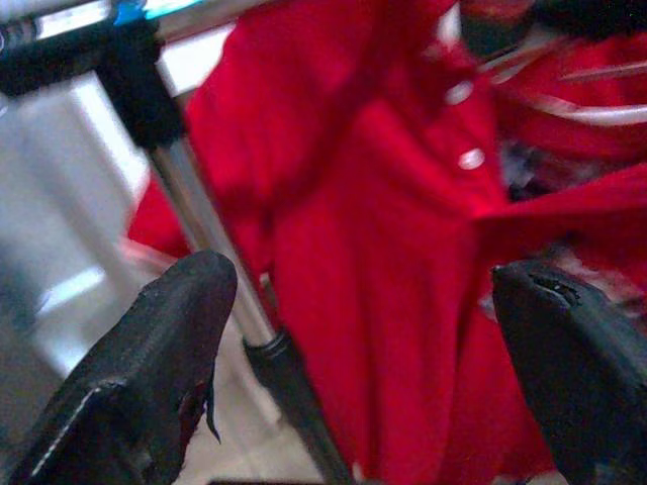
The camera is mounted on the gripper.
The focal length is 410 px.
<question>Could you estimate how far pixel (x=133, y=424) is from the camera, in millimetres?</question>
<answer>60 millimetres.</answer>
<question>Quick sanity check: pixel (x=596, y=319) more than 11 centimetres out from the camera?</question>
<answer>Nope.</answer>
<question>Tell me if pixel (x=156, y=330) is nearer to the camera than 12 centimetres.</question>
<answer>Yep.</answer>
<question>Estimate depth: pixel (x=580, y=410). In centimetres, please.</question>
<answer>6.7 centimetres.</answer>
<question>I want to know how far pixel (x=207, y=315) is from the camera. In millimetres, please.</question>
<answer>80 millimetres.</answer>
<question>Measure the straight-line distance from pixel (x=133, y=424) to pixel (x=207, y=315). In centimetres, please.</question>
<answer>2.4 centimetres.</answer>
